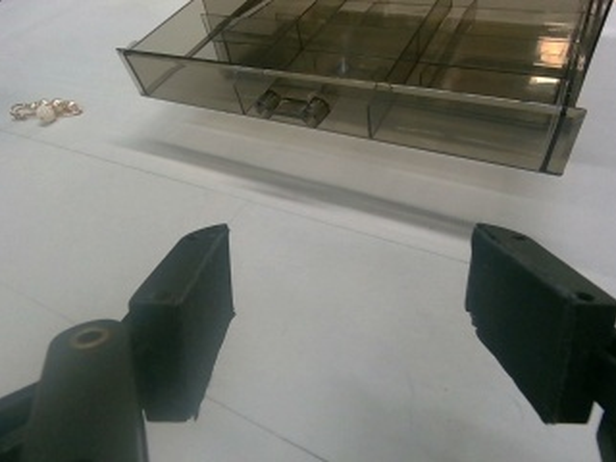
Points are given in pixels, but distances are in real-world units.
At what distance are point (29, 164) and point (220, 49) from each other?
148 mm

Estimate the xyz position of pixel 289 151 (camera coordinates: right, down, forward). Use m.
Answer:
(-0.011, -0.046, 0.244)

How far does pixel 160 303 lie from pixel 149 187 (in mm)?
186

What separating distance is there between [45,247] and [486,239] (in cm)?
21.3

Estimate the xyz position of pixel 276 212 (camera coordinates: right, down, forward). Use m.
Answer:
(-0.016, -0.009, 0.210)

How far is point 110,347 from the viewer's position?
0.205 feet

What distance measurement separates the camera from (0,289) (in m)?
0.20

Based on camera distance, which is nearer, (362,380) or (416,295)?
(362,380)

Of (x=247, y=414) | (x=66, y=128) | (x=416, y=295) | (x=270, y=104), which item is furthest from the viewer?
(x=66, y=128)

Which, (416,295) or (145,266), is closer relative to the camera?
(416,295)

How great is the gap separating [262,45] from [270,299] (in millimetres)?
186

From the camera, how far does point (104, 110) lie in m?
0.31

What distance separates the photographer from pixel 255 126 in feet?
0.88

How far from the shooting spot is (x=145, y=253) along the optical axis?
0.664 ft

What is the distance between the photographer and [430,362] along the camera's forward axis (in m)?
0.15

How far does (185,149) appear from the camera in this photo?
26.0 centimetres

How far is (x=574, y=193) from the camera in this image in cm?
19.3

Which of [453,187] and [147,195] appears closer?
[453,187]

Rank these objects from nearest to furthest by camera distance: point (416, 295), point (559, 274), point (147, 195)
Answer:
1. point (559, 274)
2. point (416, 295)
3. point (147, 195)

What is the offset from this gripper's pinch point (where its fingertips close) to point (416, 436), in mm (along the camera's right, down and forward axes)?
(24, 58, 19)

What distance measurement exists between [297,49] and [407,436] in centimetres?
23.1

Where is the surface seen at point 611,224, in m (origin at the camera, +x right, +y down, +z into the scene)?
(0.131, -0.003, 0.178)

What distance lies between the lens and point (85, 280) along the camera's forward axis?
0.640 feet

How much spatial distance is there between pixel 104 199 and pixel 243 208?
3.31 inches

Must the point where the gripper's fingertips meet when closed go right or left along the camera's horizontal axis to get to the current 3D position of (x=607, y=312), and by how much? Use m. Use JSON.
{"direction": "right", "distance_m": 0.038}

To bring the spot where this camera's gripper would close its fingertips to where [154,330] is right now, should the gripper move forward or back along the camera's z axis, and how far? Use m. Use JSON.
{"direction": "back", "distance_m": 0.044}

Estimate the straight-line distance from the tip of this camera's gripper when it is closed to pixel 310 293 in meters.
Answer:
0.07
